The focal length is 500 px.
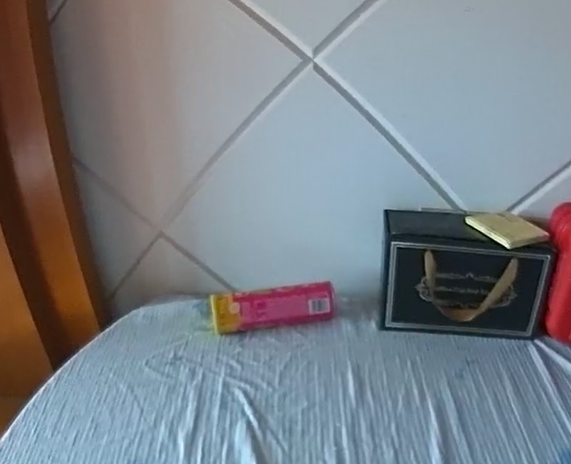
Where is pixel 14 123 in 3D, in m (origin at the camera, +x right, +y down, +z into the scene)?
(-0.462, -0.218, 0.764)

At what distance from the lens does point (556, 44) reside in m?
0.71

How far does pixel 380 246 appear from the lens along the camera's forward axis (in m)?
0.91

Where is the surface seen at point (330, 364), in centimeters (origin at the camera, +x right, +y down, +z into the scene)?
(7.2, 20.9, 76.2)

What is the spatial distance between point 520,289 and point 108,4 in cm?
85.2

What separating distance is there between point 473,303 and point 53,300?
0.79m

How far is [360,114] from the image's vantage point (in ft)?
2.68

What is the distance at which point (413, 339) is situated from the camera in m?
0.81

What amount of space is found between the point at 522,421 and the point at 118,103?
0.85m

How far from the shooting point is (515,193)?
830 millimetres

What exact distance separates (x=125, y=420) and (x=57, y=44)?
0.68m

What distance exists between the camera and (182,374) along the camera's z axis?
2.485ft

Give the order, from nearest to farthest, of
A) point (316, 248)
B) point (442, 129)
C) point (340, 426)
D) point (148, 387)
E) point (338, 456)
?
point (338, 456), point (340, 426), point (148, 387), point (442, 129), point (316, 248)

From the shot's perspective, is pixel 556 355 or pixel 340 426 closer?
pixel 340 426

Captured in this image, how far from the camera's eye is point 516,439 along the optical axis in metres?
0.59

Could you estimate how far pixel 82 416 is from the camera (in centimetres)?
67.7

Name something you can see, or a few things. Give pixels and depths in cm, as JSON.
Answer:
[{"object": "white quilted headboard panel", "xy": [428, 22], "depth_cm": 73.7}]

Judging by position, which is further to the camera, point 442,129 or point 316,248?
point 316,248
